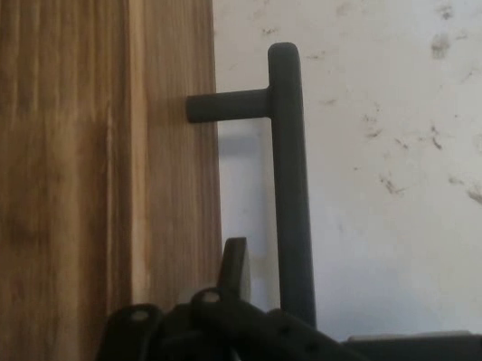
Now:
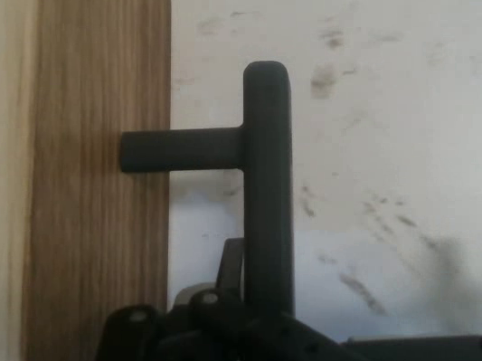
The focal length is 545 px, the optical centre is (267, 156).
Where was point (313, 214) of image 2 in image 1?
[441, 147]
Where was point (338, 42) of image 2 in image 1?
[450, 15]
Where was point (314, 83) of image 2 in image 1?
[433, 47]
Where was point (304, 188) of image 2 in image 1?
[432, 128]
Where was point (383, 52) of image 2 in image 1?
out of view
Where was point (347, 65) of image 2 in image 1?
[459, 32]
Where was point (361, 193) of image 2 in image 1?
[478, 129]
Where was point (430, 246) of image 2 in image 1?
out of view
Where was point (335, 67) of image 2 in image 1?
[449, 34]
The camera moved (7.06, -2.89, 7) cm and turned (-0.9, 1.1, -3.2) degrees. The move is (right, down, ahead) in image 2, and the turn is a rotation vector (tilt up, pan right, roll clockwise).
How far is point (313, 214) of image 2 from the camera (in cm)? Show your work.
Match in image 1: (441, 147)
Lens distortion: small
Corrected for the turn = (441, 147) rotated by (0.9, -1.1, 3.2) degrees = (430, 148)
Disparity in x = 430 − 313 = 117 px
Pixels from centre = 430 − 267 = 163 px
Depth = (focal length × move right − pixels from centre × move ahead) / disparity = (545 × 7.06 − 163 × 7) / 117 = (3847.7 − 1141) / 117 = 2706.7 / 117 = 23.1 cm
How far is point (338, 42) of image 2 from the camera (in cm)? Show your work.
Match in image 1: (450, 15)
Lens distortion: small
Corrected for the turn = (450, 15) rotated by (0.9, -1.1, 3.2) degrees = (447, 17)
Disparity in x = 447 − 338 = 109 px
Pixels from centre = 447 − 267 = 180 px
Depth = (focal length × move right − pixels from centre × move ahead) / disparity = (545 × 7.06 − 180 × 7) / 109 = (3847.7 − 1260) / 109 = 2587.7 / 109 = 23.7 cm
